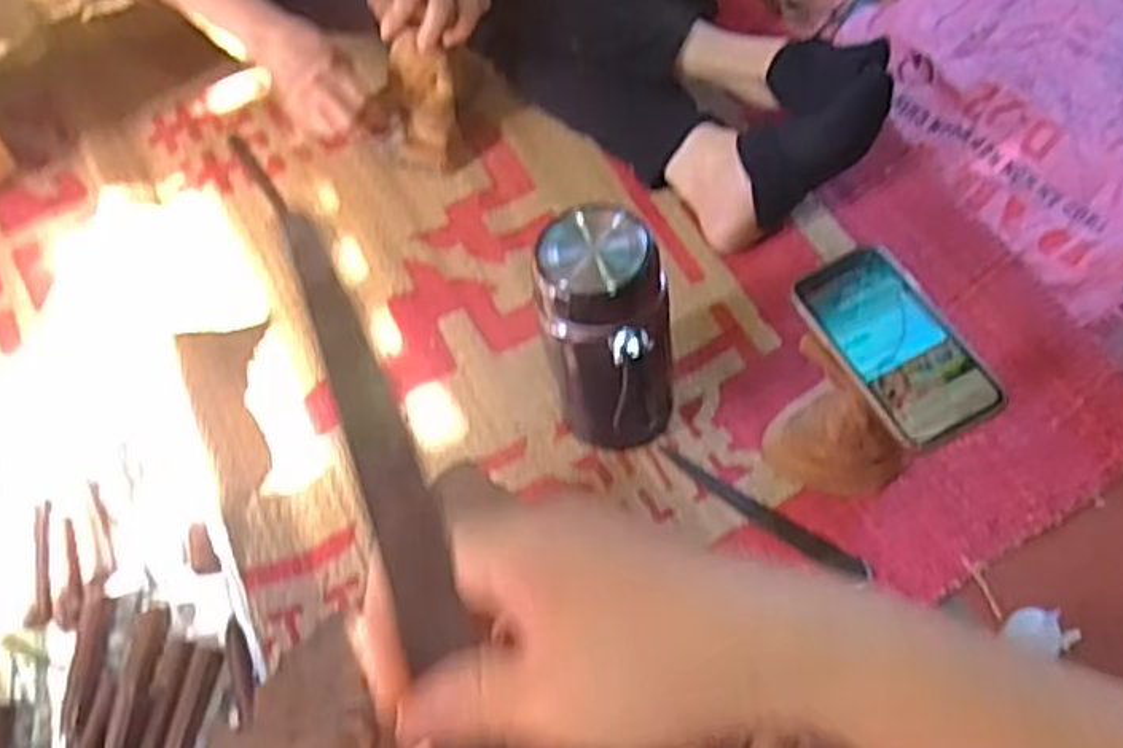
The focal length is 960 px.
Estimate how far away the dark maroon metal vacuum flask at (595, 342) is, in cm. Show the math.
Edges: (586, 203), (630, 448)
Physical size parallel to the image plane ≈ 18.9 cm
Apparent size = sqrt((630 - 586)^2 + (448 - 203)^2) = 249 px
Depth = focal length * physical size / apparent size = 960 * 18.9 / 249 = 72.9 cm
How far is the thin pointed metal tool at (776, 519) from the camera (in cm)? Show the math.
Edges: (662, 452), (873, 577)
Physical size parallel to the image plane ≈ 19.8 cm
Apparent size = sqrt((873 - 662)^2 + (577 - 452)^2) = 245 px
Depth = focal length * physical size / apparent size = 960 * 19.8 / 245 = 77.6 cm
